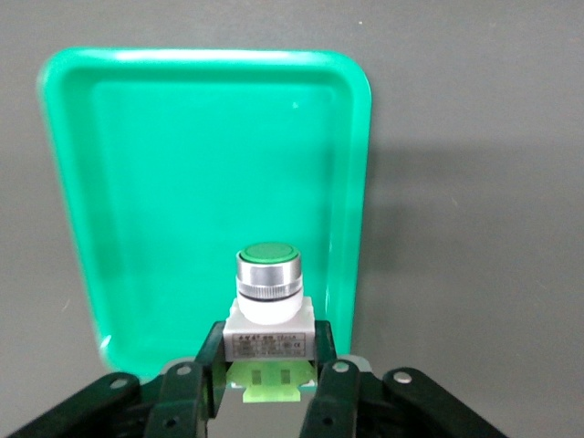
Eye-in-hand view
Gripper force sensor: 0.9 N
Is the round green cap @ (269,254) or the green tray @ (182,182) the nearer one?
round green cap
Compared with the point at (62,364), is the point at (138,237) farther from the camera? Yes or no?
No
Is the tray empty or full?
Empty
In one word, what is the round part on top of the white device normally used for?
Pressing
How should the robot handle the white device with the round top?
Grip its base gently and keep it upright
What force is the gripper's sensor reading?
The gripper's force sensor reads 0.9 N.
